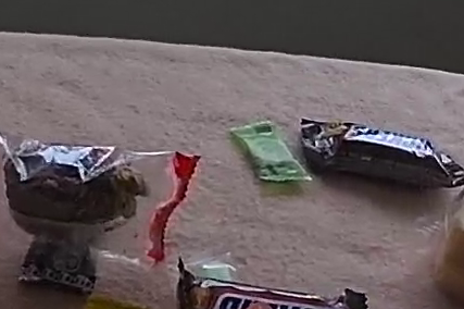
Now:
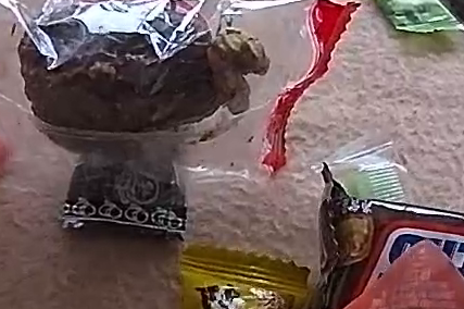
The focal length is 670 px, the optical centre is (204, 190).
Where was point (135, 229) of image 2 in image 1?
[63, 285]
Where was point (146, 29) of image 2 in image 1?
[77, 164]
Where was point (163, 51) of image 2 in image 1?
[85, 177]
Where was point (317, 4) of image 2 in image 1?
[176, 156]
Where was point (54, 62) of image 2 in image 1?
[24, 177]
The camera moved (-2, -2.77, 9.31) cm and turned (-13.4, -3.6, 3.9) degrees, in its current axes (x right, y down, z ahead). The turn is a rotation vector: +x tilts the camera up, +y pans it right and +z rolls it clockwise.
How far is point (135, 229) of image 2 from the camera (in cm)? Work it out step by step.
Match in image 1: (63, 285)
Lens distortion: small
Without the rotation = (63, 285) rotated by (13.4, 3.6, -3.9) degrees = (109, 135)
Shift in y = 135 - 229 = -94 px
Pixels from centre = 135 - 190 = -55 px
Depth = (focal length × move down - pixels from centre × move ahead) / shift = (670 × (-2.77) - (-55) × 9.31) / (-94) = (-1855.9 - (-512.05)) / (-94) = -1343.85 / (-94) = 14.3 cm
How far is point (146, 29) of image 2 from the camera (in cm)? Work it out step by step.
Match in image 1: (77, 164)
Lens distortion: small
Without the rotation = (77, 164) rotated by (13.4, 3.6, -3.9) degrees = (110, 11)
Shift in x = 110 - 146 = -36 px
Pixels from centre = 110 - 204 = -94 px
Depth = (focal length × move right - pixels from centre × move ahead) / shift = (670 × (-2) - (-94) × 9.31) / (-36) = (-1340 - (-875.14)) / (-36) = -464.86 / (-36) = 12.9 cm
